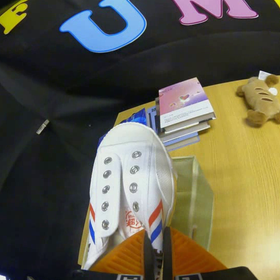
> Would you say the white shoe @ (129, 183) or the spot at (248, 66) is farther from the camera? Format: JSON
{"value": "spot at (248, 66)"}
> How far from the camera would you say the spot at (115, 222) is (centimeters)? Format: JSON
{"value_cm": 11.4}
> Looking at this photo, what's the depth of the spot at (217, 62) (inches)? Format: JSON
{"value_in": 23.7}
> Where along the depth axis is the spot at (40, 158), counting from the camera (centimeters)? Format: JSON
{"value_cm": 85.9}
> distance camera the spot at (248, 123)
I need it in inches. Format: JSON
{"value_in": 17.7}
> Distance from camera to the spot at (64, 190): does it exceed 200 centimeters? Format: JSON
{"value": false}
